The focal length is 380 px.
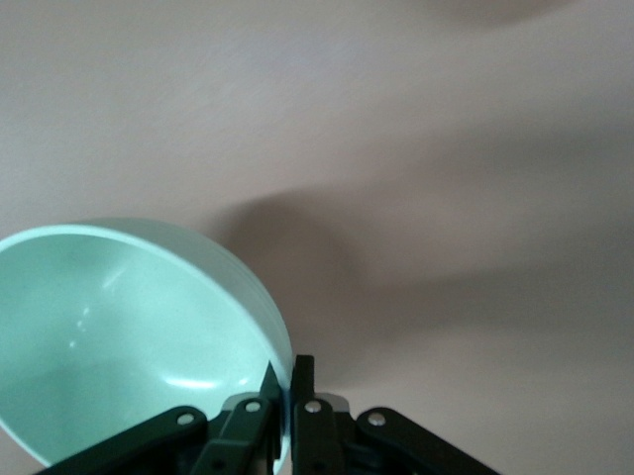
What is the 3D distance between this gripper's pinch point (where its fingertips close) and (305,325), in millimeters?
84

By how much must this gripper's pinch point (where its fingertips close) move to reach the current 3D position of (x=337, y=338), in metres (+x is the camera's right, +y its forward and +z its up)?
(0.022, 0.083, -0.005)

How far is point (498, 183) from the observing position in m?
0.20

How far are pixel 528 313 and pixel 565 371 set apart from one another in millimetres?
44

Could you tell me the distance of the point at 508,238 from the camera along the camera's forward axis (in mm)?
205

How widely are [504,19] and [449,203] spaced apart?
0.292 ft

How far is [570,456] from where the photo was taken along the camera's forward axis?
0.24 m

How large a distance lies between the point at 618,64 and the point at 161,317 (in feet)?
0.80

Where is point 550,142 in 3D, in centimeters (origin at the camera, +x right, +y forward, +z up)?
(11.3, 18.6, 4.8)

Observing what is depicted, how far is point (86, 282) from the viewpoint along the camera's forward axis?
7.05 inches

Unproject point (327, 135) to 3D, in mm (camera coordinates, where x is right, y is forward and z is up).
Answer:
(4, 207, 56)

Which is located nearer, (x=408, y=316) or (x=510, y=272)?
(x=510, y=272)

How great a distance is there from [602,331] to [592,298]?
21mm

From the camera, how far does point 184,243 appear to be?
13.4 cm

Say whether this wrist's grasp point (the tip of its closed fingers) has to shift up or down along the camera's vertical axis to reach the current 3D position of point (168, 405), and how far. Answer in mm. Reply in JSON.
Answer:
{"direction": "down", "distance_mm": 21}

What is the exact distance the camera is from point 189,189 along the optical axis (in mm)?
234

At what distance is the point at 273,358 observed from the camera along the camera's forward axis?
0.423 feet

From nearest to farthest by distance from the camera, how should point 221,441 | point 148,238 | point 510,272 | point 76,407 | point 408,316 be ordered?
point 221,441 → point 148,238 → point 76,407 → point 510,272 → point 408,316

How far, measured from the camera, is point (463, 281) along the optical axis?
0.22 metres

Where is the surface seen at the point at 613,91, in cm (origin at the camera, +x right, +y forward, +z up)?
(13.5, 17.4, 6.8)

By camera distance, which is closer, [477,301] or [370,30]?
[370,30]

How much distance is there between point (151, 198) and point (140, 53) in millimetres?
83

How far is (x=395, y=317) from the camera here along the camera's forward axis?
23.3 cm

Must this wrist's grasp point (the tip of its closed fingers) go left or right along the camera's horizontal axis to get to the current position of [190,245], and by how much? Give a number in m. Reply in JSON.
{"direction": "left", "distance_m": 0.035}

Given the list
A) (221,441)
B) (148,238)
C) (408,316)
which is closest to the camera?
(221,441)

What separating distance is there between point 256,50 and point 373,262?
0.13m

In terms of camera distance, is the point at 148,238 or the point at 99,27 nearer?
the point at 148,238
